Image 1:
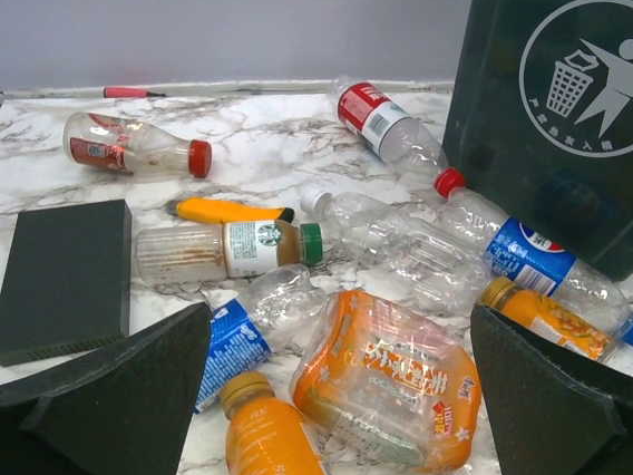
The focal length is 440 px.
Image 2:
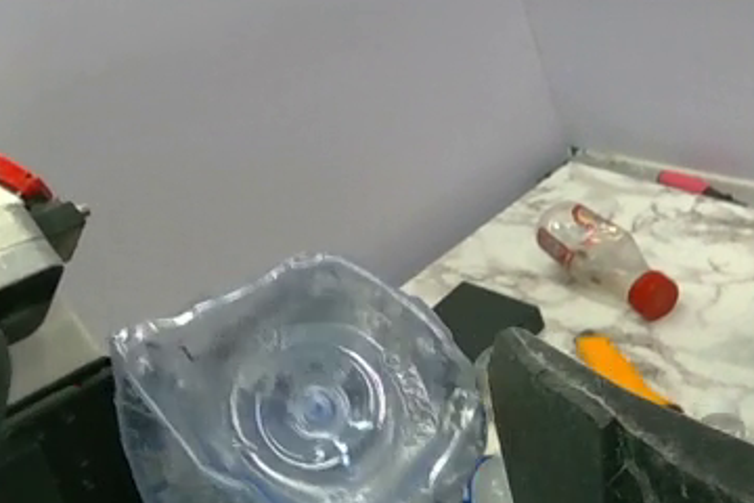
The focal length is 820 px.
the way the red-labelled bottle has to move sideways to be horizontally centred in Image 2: left.
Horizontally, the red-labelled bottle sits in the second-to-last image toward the left.
